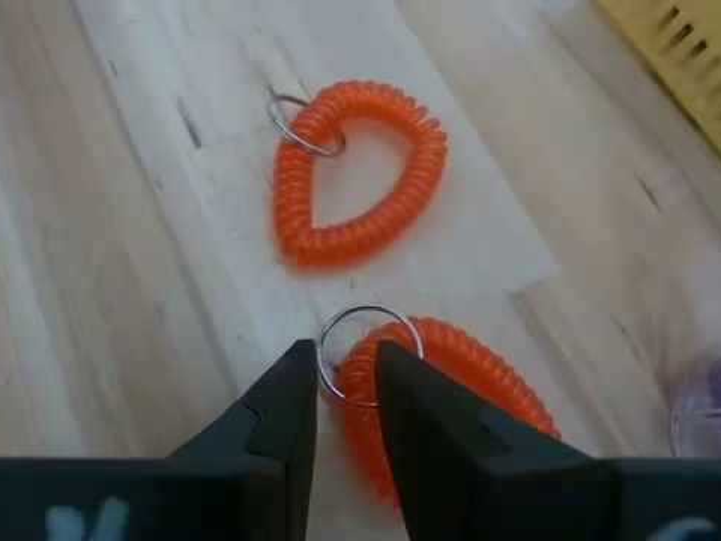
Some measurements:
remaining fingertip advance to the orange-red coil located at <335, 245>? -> 0.8 in.
